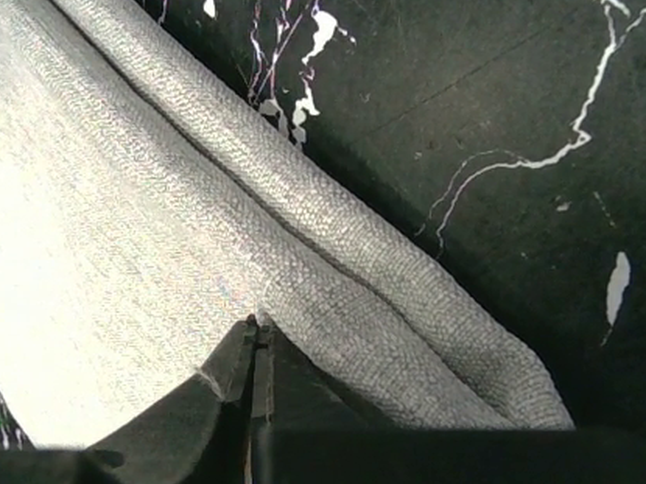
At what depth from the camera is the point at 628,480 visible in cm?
3.3

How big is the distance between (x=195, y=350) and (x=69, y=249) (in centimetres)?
8.0

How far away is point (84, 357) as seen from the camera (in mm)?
252

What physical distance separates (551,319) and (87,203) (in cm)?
15.1

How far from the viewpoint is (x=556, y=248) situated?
0.10m

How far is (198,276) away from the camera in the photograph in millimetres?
163

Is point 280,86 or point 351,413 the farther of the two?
point 280,86

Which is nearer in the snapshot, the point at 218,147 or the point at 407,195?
the point at 407,195

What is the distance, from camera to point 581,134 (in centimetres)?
9.2

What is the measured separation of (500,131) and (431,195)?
17mm

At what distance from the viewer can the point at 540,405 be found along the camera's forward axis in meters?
0.10

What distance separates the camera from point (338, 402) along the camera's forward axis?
95mm

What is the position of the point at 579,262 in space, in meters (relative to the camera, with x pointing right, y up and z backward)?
(0.036, -0.003, -0.096)

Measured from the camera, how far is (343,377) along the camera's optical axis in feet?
0.41

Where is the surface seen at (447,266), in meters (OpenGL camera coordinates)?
(0.021, -0.004, -0.114)

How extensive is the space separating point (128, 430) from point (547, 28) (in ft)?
0.25

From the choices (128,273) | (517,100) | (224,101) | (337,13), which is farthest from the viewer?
(128,273)

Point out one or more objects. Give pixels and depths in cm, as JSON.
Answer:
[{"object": "napkin", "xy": [100, 218], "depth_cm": 20.3}]
